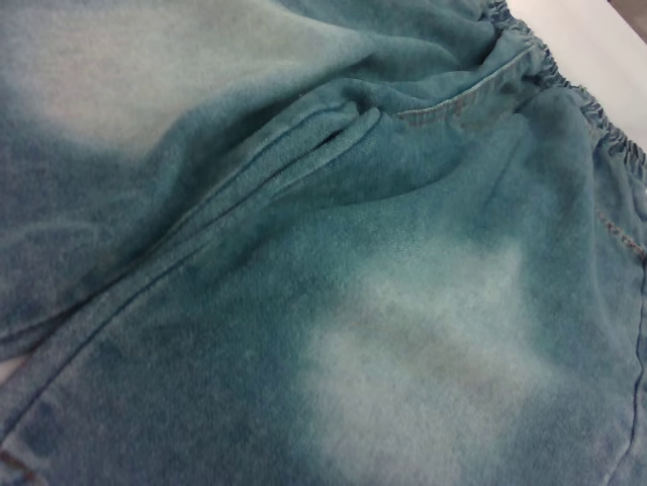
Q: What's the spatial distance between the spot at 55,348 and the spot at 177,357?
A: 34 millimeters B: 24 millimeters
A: A
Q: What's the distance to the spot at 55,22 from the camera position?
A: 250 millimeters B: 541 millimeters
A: A
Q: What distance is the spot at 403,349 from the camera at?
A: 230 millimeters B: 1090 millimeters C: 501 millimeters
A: A
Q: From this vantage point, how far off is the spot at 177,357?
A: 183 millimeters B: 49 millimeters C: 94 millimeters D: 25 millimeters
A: A
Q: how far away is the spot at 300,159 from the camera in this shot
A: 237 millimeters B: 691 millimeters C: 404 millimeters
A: A
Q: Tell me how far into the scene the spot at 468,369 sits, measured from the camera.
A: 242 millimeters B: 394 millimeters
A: A
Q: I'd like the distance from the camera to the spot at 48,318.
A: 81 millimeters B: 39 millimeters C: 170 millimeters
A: C
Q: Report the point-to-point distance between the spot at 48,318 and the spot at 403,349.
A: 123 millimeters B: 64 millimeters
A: A
